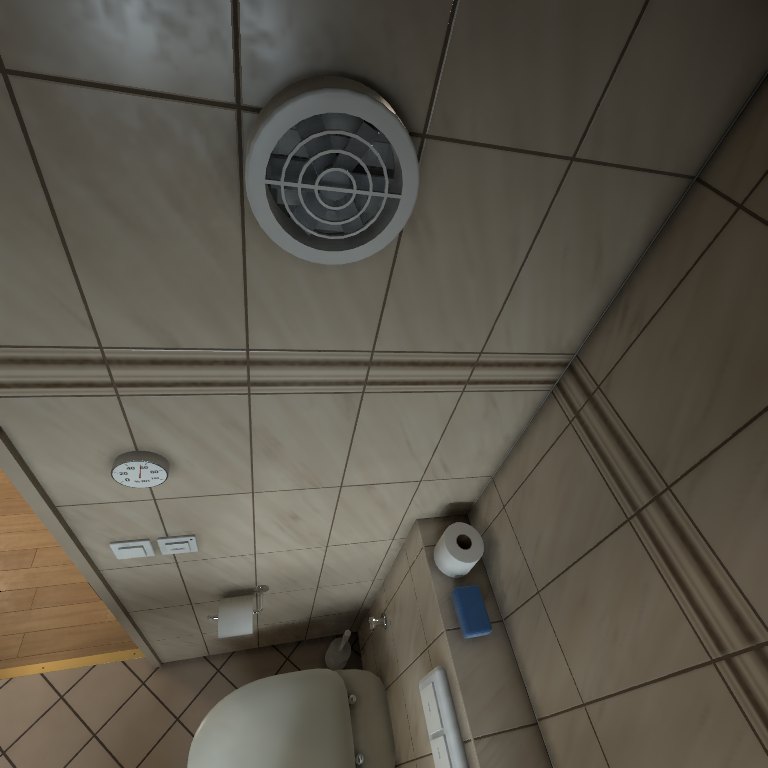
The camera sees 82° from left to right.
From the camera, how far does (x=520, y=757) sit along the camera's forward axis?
91.5 centimetres

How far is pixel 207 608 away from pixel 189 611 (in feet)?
0.184

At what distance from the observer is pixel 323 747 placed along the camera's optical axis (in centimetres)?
138.5

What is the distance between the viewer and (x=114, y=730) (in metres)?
1.640

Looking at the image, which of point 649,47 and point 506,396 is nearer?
point 649,47

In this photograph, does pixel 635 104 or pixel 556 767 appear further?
pixel 556 767

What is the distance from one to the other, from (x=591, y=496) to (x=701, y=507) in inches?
8.34

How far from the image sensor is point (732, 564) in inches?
22.14

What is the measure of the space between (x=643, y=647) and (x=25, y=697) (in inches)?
84.58

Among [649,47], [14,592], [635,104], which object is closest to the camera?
[649,47]

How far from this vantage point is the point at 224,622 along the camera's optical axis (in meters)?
1.292

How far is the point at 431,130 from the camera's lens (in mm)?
496

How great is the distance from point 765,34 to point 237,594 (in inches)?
65.76

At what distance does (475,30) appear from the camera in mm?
436

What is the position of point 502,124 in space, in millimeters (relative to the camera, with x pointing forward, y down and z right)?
(506, -299, 137)

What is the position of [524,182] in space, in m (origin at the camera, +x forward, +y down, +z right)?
(0.563, -0.259, 0.180)

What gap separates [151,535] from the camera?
3.400 ft

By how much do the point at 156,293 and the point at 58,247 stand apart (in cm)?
11.2

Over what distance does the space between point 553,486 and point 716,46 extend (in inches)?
28.41

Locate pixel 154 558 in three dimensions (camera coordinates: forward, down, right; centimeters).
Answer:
(112.4, 44.7, -58.7)

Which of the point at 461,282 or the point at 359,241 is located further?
the point at 461,282

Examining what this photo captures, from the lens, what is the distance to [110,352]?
2.081 feet

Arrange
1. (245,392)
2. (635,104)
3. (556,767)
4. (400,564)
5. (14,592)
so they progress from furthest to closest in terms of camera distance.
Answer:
(14,592) → (400,564) → (556,767) → (245,392) → (635,104)
